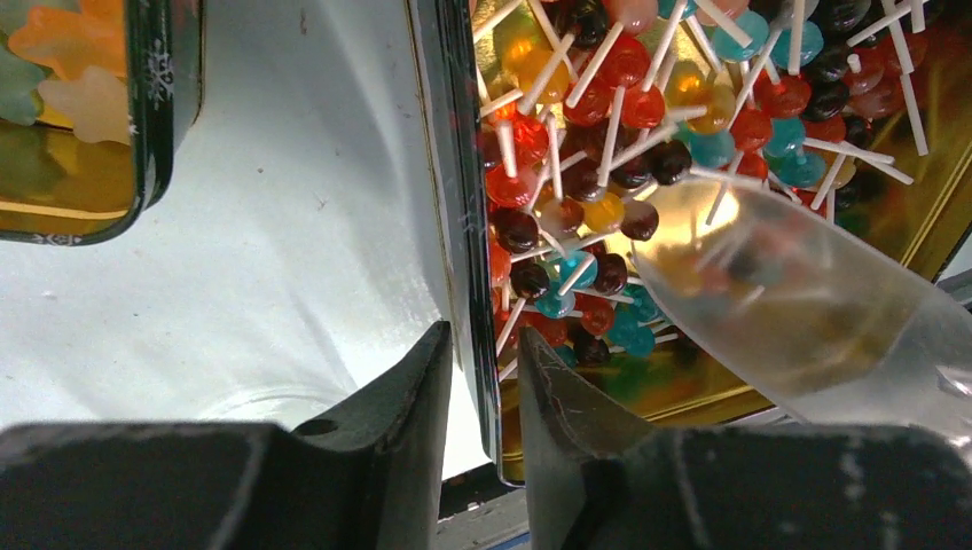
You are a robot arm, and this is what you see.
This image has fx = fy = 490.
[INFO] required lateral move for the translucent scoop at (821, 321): Right
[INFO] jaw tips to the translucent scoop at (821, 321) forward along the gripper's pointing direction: 14 millimeters
